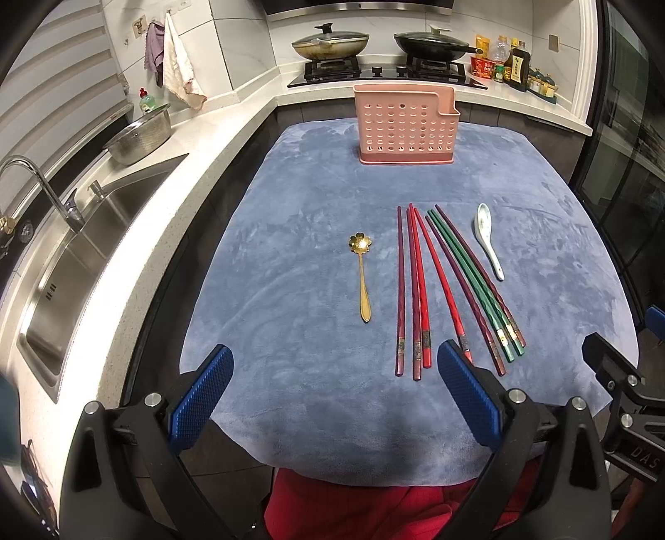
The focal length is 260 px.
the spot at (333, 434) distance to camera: 0.207 m
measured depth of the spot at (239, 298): 0.309 m
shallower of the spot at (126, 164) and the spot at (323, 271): The spot at (323, 271)
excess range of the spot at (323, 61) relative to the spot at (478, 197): 0.431 m
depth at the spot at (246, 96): 0.740 m
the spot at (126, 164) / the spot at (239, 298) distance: 0.709 m
